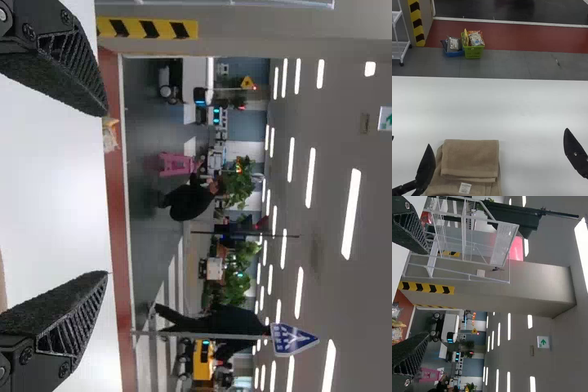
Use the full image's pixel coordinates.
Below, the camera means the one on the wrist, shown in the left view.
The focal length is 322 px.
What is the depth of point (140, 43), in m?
2.268
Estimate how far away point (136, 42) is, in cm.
220.9
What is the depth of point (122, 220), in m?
3.163
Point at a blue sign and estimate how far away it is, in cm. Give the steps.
Location: (293, 339)
Edge pixels: (272, 340), (318, 340)
Size in the image = 318 - 272 = 46 px
Physical size ≈ 48.3 cm
Distance from the camera = focal length · physical size / size in the image = 322 · 48.3 / 46 = 338.1 cm
